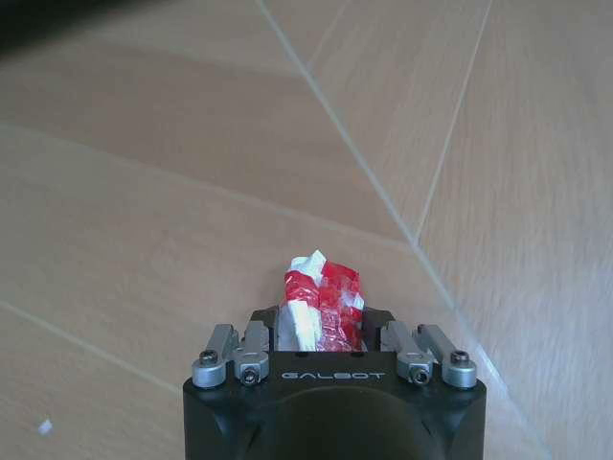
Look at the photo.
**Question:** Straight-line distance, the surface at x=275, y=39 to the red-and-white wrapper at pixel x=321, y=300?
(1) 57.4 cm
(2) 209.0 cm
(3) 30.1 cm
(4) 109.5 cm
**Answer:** 3

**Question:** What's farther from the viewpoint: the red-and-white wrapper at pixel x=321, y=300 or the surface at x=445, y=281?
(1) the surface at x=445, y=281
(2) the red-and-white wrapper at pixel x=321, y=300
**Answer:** 1

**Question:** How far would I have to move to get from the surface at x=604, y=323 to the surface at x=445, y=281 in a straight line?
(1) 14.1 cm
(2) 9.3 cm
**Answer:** 2

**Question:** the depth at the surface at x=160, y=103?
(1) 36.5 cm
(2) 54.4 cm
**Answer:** 1

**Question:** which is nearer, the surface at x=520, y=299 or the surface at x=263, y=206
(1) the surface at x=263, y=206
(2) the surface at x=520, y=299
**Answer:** 2

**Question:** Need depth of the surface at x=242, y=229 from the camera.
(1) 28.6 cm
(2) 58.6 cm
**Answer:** 1

